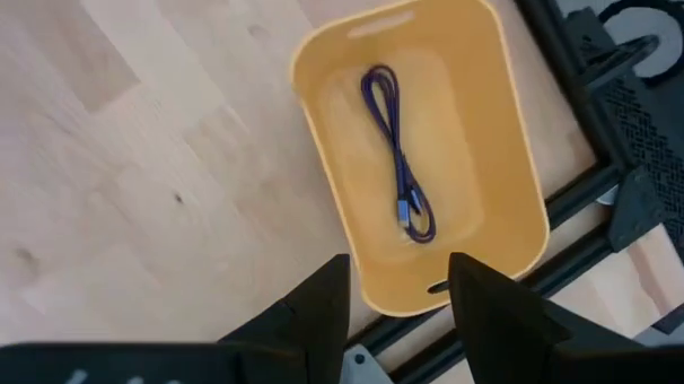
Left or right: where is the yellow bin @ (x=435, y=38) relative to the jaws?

Right

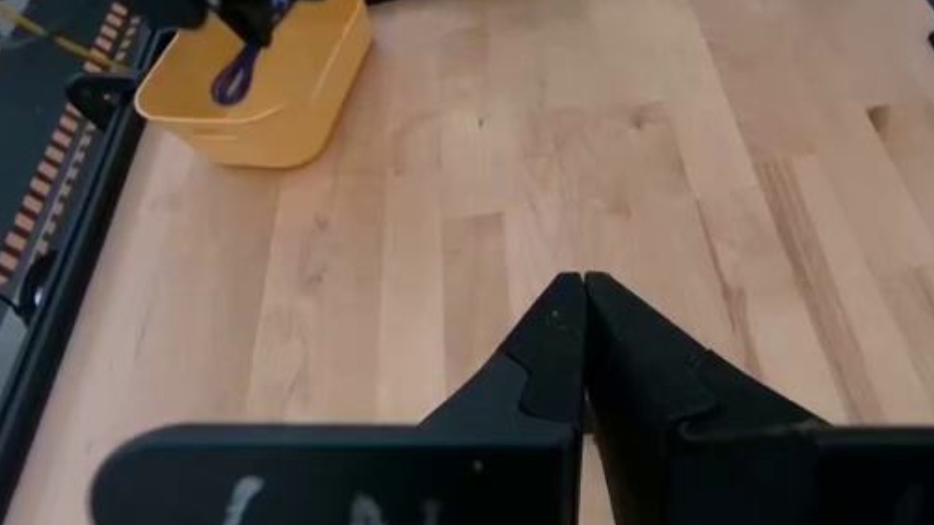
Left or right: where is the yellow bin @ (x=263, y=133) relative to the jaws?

Left

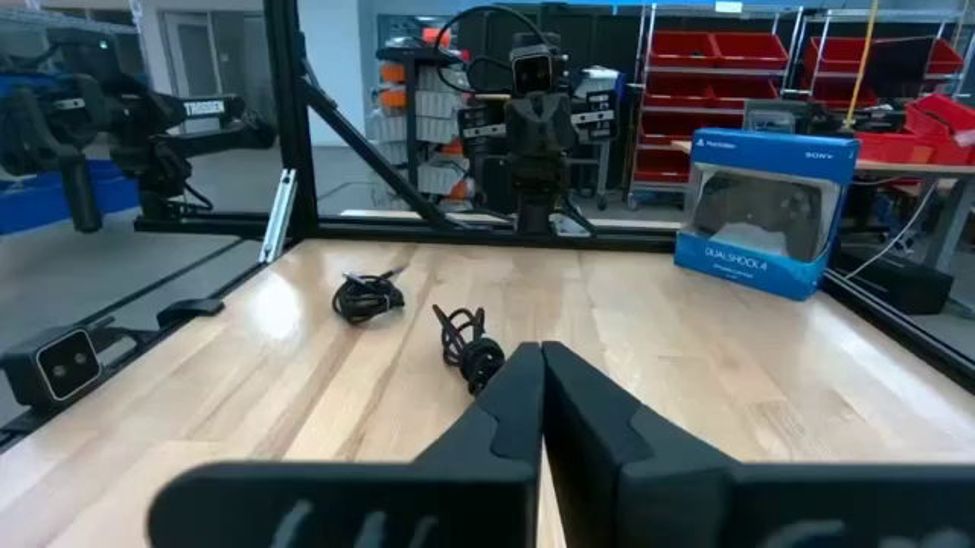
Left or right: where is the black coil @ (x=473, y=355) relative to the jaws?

Left

